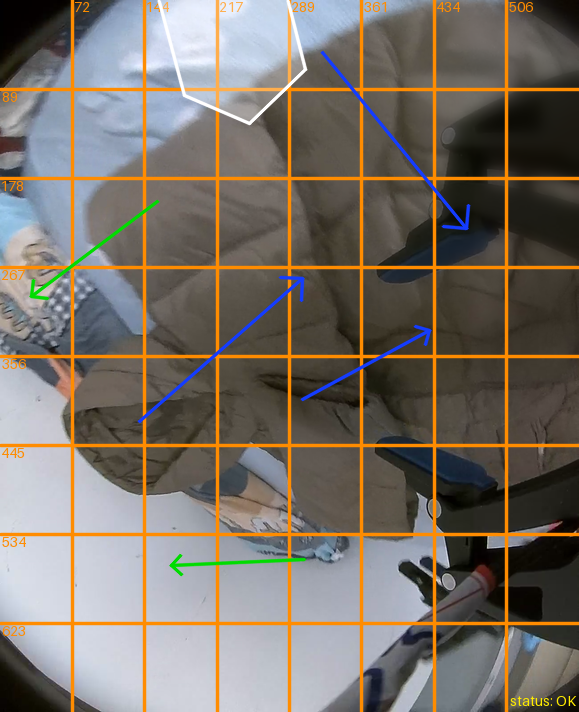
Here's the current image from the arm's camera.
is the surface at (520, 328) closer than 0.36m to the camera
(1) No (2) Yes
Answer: 2
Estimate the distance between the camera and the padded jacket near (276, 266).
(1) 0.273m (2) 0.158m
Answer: 2
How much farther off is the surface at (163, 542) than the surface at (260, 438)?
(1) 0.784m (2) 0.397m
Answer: 2
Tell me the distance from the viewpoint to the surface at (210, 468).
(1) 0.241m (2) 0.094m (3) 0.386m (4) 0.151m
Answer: 3
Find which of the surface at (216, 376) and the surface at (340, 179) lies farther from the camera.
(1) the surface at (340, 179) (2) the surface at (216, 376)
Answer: 2
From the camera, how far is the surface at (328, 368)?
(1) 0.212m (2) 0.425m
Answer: 1
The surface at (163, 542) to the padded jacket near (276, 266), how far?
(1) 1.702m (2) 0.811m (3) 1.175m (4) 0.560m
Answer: 3
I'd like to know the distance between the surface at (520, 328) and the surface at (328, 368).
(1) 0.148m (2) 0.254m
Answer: 1
